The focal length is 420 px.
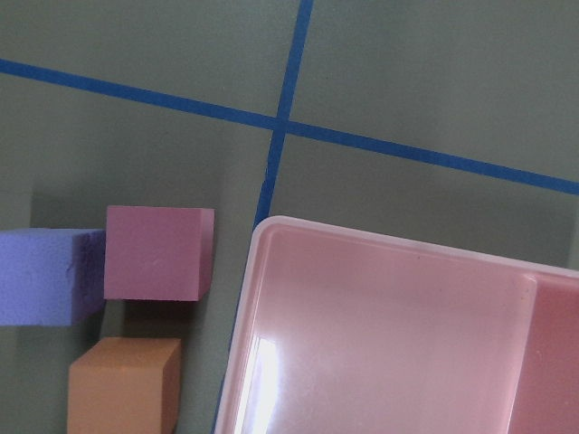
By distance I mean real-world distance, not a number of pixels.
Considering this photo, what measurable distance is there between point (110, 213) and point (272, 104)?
148 mm

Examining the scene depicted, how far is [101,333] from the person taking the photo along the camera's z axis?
12.92 inches

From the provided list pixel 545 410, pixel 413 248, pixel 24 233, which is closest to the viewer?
pixel 413 248

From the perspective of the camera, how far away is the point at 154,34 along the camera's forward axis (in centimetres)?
32.4

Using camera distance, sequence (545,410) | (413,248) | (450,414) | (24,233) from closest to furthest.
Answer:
(413,248) → (24,233) → (545,410) → (450,414)

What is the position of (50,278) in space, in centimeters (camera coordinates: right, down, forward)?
(-15.1, 4.0, 26.3)

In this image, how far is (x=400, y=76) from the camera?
13.25 inches

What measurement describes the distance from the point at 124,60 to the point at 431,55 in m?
0.243

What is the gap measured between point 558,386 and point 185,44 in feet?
1.266

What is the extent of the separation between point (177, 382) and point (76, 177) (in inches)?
6.95

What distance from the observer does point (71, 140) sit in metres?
0.322

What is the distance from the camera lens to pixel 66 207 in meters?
0.324

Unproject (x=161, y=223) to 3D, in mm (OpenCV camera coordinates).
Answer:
(-83, 5, 270)

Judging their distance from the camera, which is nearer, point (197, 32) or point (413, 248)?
point (413, 248)

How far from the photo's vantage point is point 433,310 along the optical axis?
0.342m

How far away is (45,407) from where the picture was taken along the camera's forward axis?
32.7 cm

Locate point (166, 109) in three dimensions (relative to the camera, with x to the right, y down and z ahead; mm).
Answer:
(-96, -83, 326)

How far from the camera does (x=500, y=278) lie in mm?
345

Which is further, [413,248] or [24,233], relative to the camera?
[24,233]

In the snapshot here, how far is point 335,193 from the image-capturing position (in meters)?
0.336

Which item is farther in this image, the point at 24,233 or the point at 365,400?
the point at 365,400

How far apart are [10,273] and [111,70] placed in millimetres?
165

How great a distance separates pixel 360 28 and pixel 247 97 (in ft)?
0.348
